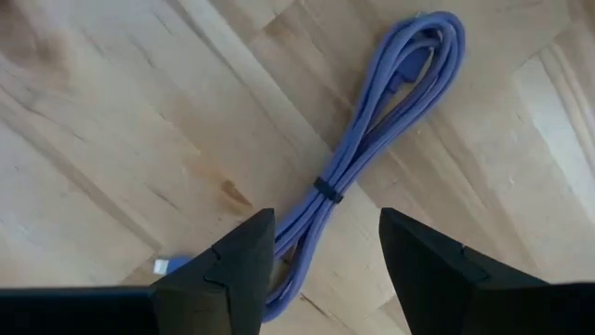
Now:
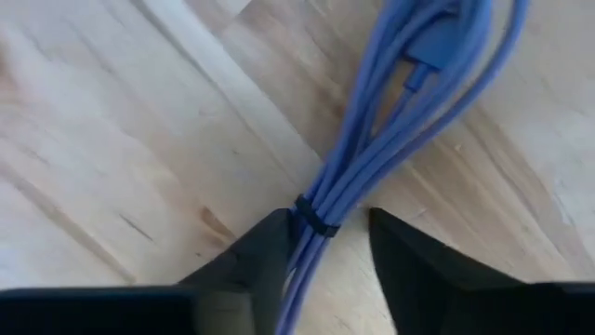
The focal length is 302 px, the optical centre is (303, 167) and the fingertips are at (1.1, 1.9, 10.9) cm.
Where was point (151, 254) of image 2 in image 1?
[176, 222]
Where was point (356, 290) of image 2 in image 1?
[348, 243]
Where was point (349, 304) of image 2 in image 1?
[340, 258]
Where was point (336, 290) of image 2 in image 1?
[332, 247]
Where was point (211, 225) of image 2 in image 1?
[232, 196]
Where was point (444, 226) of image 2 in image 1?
[411, 190]
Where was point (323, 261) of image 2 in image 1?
[329, 223]
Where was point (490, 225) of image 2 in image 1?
[441, 189]
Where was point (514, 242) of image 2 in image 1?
[458, 200]
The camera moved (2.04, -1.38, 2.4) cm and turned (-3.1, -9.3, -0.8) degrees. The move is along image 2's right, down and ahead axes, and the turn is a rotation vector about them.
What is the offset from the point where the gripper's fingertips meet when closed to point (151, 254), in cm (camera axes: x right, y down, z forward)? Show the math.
Match in image 1: (176, 222)
Lens distortion: small
Without the rotation = (176, 222) rotated by (3.1, 9.3, 0.8) degrees = (231, 201)
Disparity in x = 231 - 151 = 80 px
Pixels from centre = 231 - 303 = -72 px
Depth = (focal length · move right - pixels from centre · move ahead) / disparity = (302 · 2.04 - (-72) · 2.4) / 80 = (616.08 - (-172.8)) / 80 = 788.88 / 80 = 9.9 cm
Right of the camera = (x - centre x) · depth / focal length = (151 - 303) · 9.9 / 302 = -5.0 cm
Down from the camera = (y - centre y) · depth / focal length = (254 - 167) · 9.9 / 302 = 2.9 cm
From the fingertips = (right, down, depth) - fingertips = (-5.0, 2.9, 9.9) - (1.1, 1.9, 10.9) = (-6.1, 1.0, -1.0) cm
Between the fingers? no
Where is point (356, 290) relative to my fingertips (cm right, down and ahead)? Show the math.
Match in image 1: (348, 243)
Lens distortion: small
Without the rotation = (348, 243) rotated by (3.1, 9.3, 0.8) degrees = (398, 229)
Disparity in y = 229 - 290 = -61 px
Pixels from centre = 229 - 167 = 62 px
Depth = (focal length · move down - pixels from centre · move ahead) / disparity = (302 · (-1.38) - 62 · 2.4) / (-61) = (-416.76 - 148.8) / (-61) = -565.56 / (-61) = 9.3 cm
Right of the camera = (x - centre x) · depth / focal length = (356 - 303) · 9.3 / 302 = 1.6 cm
Down from the camera = (y - centre y) · depth / focal length = (290 - 167) · 9.3 / 302 = 3.8 cm
From the fingertips = (right, down, depth) - fingertips = (1.6, 3.8, 9.3) - (1.1, 1.9, 10.9) = (0.5, 1.9, -1.6) cm
Between the fingers? maybe
